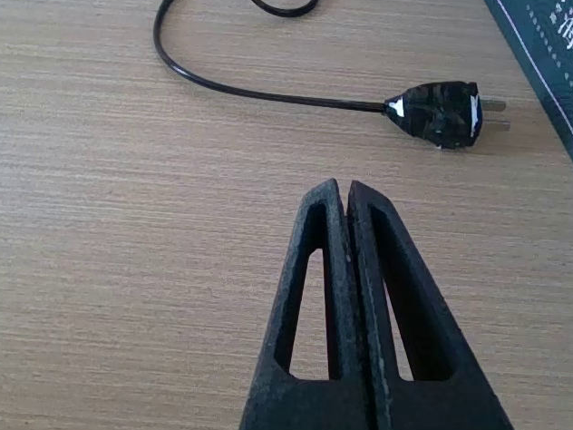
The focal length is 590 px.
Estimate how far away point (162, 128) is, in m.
0.281
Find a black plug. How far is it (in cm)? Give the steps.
Position in the image: (435, 111)
Opposite edges: (446, 82), (446, 148)
Span in pixels = 148 − 82 = 66 px
Physical span ≈ 3.0 cm
Depth = focal length × physical span ÷ span in pixels = 590 × 3.0 ÷ 66 = 26.8 cm
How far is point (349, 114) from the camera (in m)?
0.290
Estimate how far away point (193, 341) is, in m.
0.227
